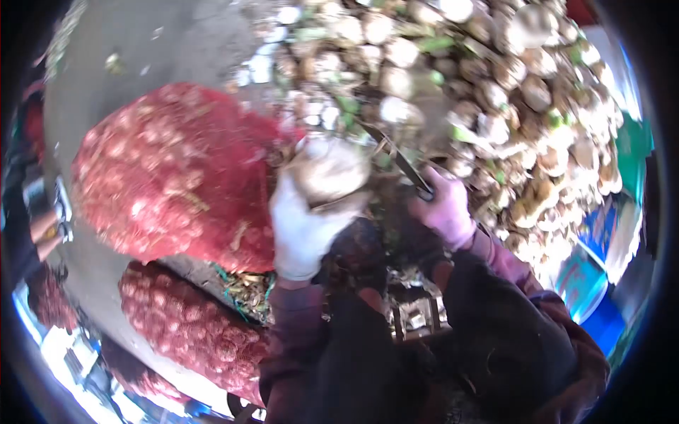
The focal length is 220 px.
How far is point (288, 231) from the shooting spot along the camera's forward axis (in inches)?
7.91

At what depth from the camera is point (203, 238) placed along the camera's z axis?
46.6cm

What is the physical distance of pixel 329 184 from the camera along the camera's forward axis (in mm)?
183

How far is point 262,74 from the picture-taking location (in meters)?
0.346

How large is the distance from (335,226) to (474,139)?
0.704 ft

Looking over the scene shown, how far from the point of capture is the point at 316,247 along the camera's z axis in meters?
0.200

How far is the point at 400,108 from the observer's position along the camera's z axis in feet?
0.932

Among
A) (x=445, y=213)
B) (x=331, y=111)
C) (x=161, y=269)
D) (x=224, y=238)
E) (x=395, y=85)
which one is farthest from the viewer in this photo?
(x=161, y=269)

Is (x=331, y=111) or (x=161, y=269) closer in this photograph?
(x=331, y=111)

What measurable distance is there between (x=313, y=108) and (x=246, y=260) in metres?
0.365

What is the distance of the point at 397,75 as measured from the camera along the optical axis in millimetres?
267

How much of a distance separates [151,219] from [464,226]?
1.845 ft

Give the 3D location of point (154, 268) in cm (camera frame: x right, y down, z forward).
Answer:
(-56.2, 20.0, 49.6)

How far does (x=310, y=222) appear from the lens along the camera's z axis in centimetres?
19.4

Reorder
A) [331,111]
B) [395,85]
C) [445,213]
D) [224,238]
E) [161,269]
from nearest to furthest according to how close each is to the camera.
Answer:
[445,213]
[395,85]
[331,111]
[224,238]
[161,269]

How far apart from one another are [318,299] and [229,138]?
355mm

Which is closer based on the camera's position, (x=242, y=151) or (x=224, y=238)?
(x=242, y=151)

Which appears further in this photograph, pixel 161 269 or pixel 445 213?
pixel 161 269

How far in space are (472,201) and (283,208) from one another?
362 mm

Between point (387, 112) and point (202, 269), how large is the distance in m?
0.632

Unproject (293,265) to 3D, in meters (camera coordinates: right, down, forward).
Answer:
(-0.037, 0.059, 0.206)

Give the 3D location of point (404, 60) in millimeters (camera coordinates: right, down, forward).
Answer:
(112, -220, 261)

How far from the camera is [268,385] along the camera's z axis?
21.3cm
